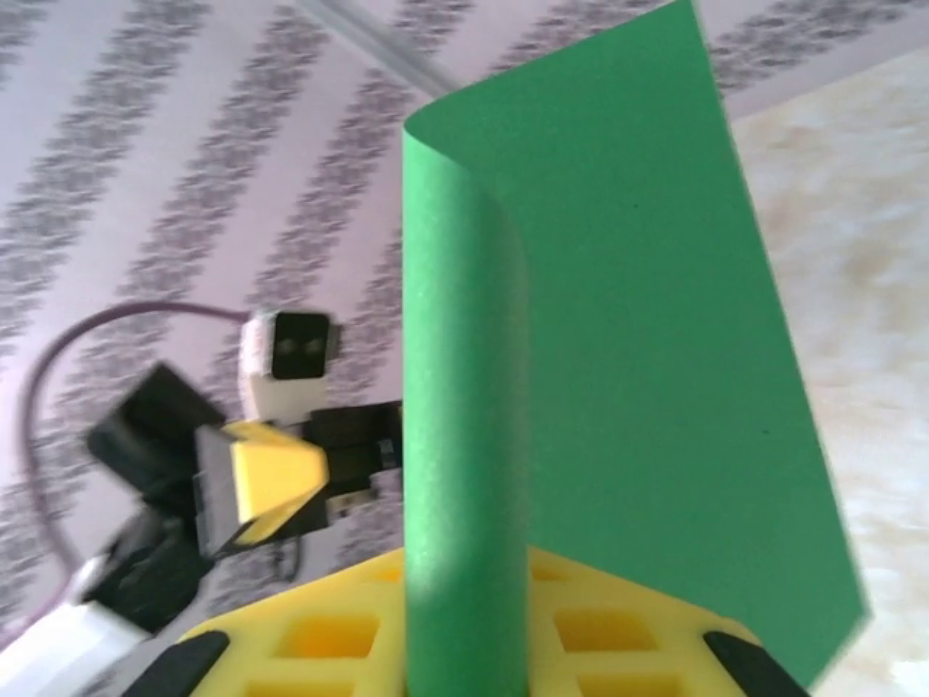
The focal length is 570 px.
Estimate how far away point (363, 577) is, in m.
0.078
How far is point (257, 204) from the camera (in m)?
0.770
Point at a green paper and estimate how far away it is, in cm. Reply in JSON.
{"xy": [466, 298], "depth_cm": 6.0}
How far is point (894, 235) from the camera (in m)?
0.442
